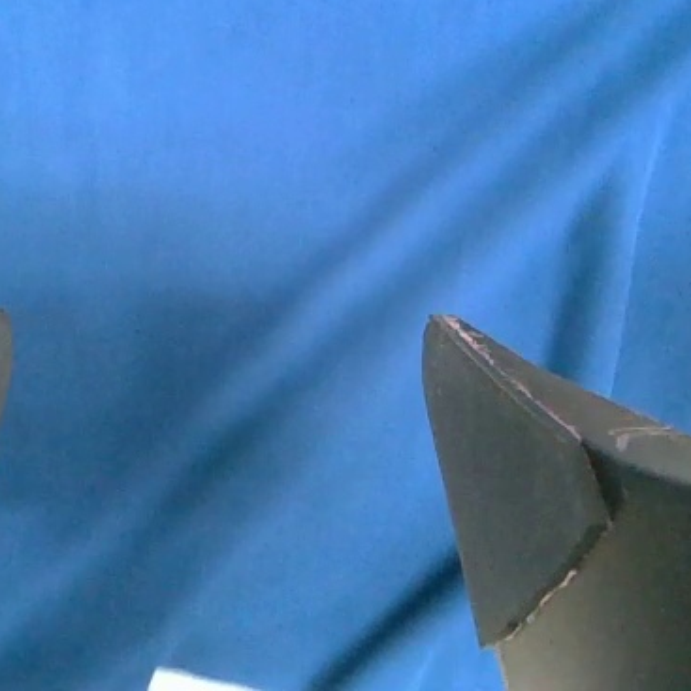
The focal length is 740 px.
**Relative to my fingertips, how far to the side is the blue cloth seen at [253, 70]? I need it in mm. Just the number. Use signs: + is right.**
9

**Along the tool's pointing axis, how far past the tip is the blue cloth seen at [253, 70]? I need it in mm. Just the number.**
117

